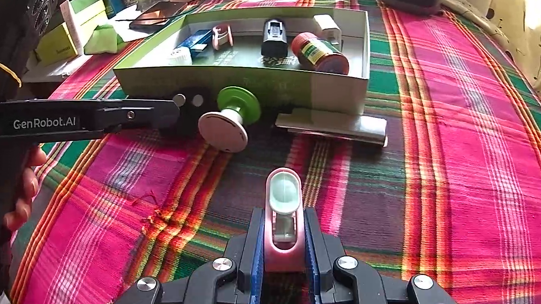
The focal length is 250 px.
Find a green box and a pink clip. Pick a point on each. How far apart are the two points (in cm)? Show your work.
Green box: pixel (148, 72), depth ≈ 19.5 cm
Pink clip: pixel (281, 258), depth ≈ 10.1 cm
Offset across the image ≈ 16.9 cm
Depth offset = 19.5 - 10.1 = 9.4 cm
Straight-line distance = √(offset across the image² + depth offset²) = √(16.9² + 9.4²) = 19.3 cm
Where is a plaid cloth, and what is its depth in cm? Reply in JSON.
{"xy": [472, 198], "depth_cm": 12.2}
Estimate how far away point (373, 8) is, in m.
0.341
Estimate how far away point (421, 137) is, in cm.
15.8
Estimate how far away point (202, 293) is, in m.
0.064
